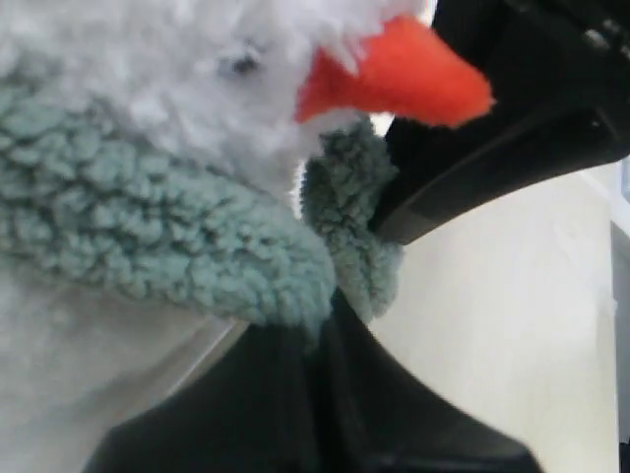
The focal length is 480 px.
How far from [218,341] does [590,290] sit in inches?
10.61

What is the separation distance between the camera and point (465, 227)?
30.8cm

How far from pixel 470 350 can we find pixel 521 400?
3.6cm

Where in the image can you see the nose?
(405,85)

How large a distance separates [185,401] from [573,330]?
0.299 m

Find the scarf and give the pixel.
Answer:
(157, 232)

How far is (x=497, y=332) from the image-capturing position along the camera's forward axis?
269 millimetres

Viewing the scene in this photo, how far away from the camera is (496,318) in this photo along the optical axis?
27.5cm

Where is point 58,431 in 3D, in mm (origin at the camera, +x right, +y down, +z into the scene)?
(-79, 68, 153)

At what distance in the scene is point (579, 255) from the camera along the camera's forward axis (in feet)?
1.153

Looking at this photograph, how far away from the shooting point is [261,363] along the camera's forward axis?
0.079m

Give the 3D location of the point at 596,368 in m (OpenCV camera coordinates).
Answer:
(0.169, 0.092, 0.293)

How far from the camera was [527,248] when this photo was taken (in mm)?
326

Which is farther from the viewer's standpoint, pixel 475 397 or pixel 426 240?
pixel 426 240

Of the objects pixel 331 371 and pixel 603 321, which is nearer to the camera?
pixel 331 371

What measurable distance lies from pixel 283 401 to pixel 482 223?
0.911 ft

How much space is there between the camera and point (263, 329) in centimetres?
9.1

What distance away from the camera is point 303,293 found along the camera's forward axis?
3.76 inches

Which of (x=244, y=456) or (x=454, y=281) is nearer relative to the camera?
(x=244, y=456)
